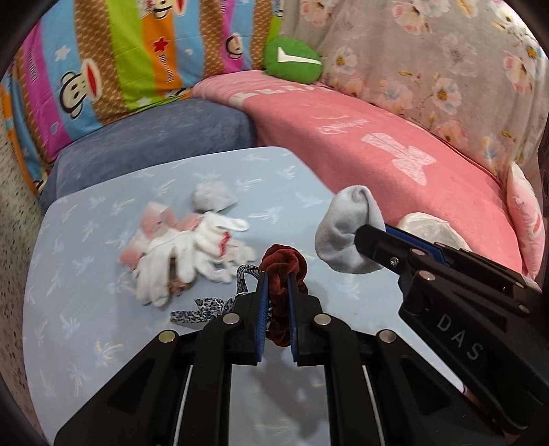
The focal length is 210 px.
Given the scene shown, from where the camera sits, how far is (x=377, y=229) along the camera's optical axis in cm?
11.6

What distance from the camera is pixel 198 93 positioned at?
77.6cm

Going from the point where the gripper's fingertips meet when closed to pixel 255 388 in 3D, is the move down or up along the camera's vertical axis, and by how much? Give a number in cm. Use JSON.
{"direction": "down", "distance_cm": 13.6}

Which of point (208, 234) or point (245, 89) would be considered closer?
point (208, 234)

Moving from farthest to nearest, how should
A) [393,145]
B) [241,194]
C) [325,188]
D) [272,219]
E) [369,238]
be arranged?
[393,145]
[325,188]
[241,194]
[272,219]
[369,238]

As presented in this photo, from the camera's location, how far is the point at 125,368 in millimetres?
44

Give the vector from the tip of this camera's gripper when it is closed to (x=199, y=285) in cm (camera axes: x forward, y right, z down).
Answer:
(11.2, -10.0, 4.1)

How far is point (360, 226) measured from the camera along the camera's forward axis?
12.3 centimetres

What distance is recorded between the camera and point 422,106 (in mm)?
717

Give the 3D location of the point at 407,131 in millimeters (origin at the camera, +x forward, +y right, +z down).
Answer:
(676, 514, -376)

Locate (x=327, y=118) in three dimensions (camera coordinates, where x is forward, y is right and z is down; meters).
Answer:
(0.579, 0.148, -0.327)

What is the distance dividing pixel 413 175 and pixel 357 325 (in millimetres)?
392

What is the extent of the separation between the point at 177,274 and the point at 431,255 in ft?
0.801

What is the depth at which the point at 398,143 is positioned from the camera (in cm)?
55.6

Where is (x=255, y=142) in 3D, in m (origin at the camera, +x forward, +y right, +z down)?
(0.743, -0.090, -0.306)

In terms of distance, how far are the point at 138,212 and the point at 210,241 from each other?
0.158 m

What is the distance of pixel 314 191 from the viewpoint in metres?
0.394

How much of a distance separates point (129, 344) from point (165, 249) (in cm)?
13.0

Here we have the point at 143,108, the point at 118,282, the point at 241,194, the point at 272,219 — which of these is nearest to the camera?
the point at 118,282

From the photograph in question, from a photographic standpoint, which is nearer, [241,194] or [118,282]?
[118,282]

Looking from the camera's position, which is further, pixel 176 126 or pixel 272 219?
pixel 176 126

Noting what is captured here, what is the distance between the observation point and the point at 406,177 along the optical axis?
0.419m

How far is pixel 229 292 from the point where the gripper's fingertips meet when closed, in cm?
13.7

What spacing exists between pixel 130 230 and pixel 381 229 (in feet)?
1.118

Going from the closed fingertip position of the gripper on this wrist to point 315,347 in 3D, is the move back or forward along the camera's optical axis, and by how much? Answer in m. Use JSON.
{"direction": "back", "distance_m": 0.065}

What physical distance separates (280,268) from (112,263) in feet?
0.903

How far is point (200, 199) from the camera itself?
0.290 metres
